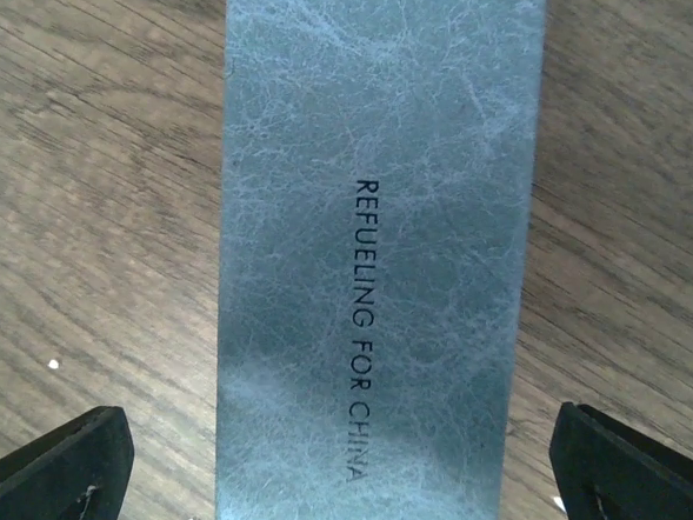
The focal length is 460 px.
Estimate the distance between the camera and the spot at pixel (297, 506). I need it in centimetres. Format: JSON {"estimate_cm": 10.0}
Depth to the spot at pixel (570, 112), please. I need it in centimetres. Format: JSON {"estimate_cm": 12.3}
More than 20 cm between the camera and the spot at pixel (486, 437)? Format: JSON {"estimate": false}
depth from camera for the spot at pixel (85, 385)
I need it in centimetres. Format: JSON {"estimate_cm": 14.5}
i need the depth for the spot at pixel (399, 114)
I need it in centimetres. Format: JSON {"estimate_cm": 9.0}
Could you check if the spot at pixel (462, 68) is closer to the camera than 6 cm? Format: JSON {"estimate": false}
does the camera sit more than 20 cm from the spot at pixel (481, 412)
Format: JSON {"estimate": false}
